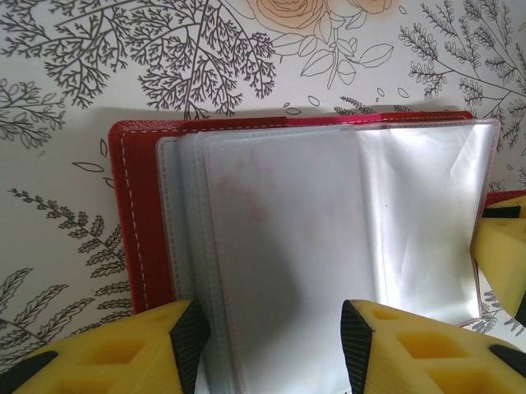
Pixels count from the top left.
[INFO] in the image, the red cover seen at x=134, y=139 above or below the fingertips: above
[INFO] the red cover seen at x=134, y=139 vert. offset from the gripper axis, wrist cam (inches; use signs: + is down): -1.9
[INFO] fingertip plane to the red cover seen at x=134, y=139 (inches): 0.7
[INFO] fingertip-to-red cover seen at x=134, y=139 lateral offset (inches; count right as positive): -1.5
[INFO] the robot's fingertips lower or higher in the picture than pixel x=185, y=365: higher
